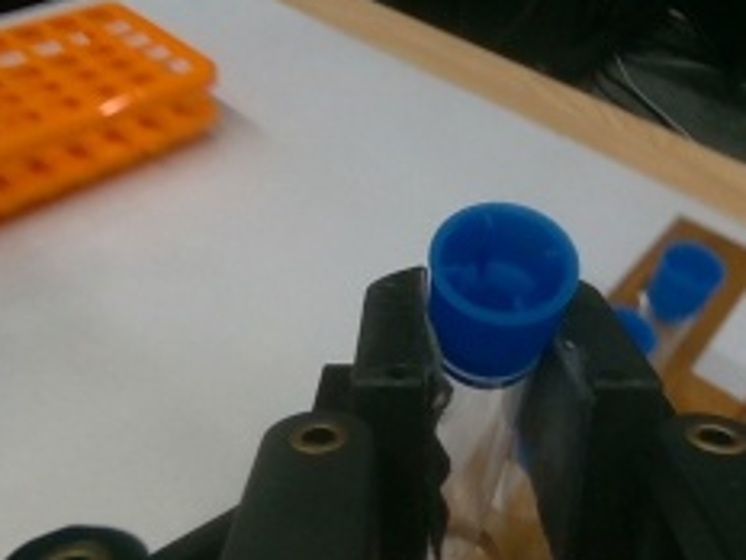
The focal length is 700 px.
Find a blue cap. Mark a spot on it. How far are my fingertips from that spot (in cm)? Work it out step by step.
Where the fingertips would meet: pixel (462, 333), depth: about 11.2 cm
Blue cap: pixel (500, 255), depth: about 8.3 cm
Forward = object depth - fingertip depth = 8.3 - 11.2 = -2.9 cm
Right of the fingertips: about 0.2 cm
Down from the fingertips: about -1.1 cm
Straight-line distance = sqrt(forward^2 + right^2 + down^2) = sqrt((-2.9)^2 + 0.2^2 + (-1.1)^2) = 3.1 cm
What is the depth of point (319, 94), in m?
0.480
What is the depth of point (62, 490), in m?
0.260
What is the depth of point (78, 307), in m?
0.327
